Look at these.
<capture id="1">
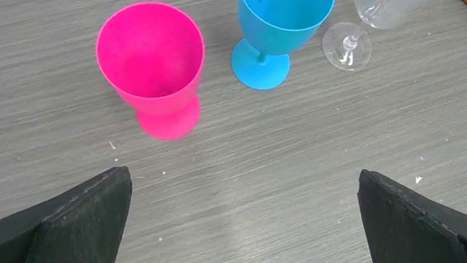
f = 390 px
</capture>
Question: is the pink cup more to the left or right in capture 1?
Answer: left

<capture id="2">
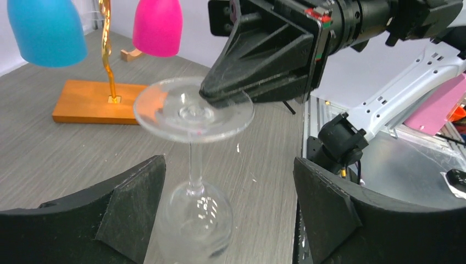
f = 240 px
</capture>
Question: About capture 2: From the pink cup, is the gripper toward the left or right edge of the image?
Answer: right

